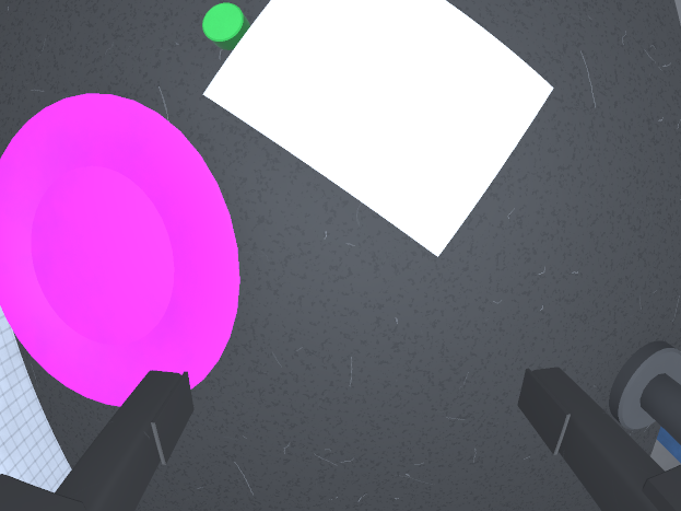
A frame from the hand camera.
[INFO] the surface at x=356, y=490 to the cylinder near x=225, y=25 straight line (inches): 15.0
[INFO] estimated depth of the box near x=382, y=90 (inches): 6.7
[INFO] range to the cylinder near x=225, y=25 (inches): 8.3
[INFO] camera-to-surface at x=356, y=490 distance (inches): 12.5
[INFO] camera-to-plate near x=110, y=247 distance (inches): 10.4
